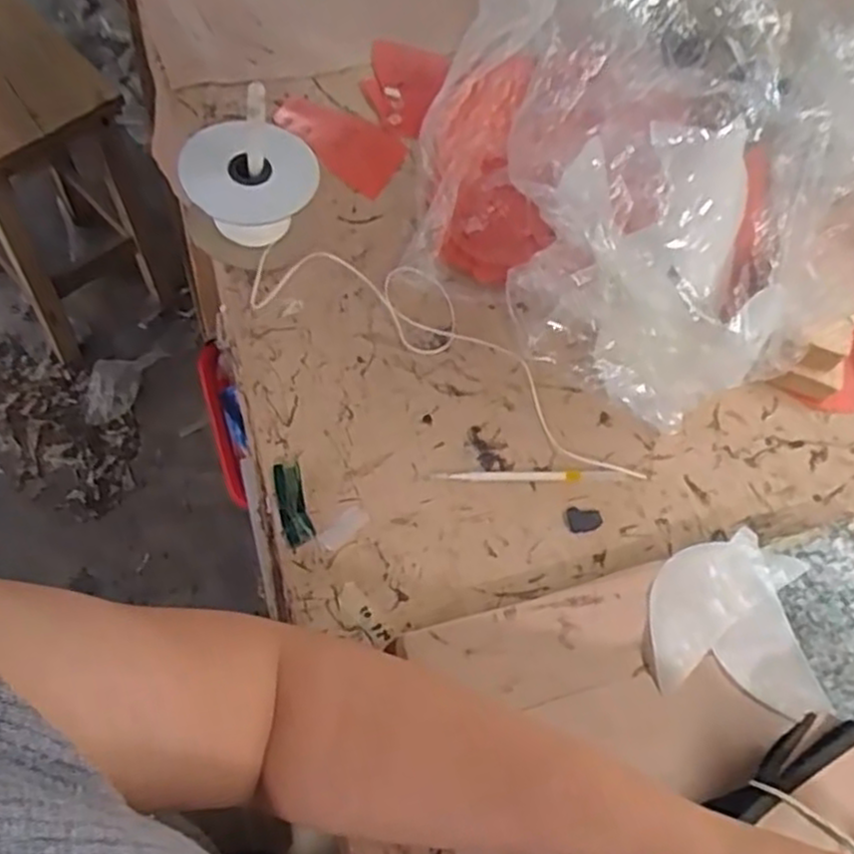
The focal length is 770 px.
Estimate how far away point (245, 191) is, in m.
0.509
